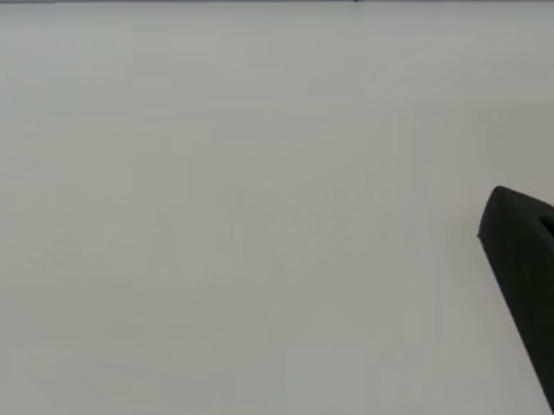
The spot at <305, 38>: less than 50 cm from camera?
A. No B. Yes
=> A.
How far off is the spot at <238, 198> from whoever took this picture?
A. 73.7 cm B. 48.7 cm C. 32.2 cm
=> B.
So how far is the spot at <262, 173> from the spot at <356, 349>?
A. 15.4 cm B. 27.2 cm
=> A.
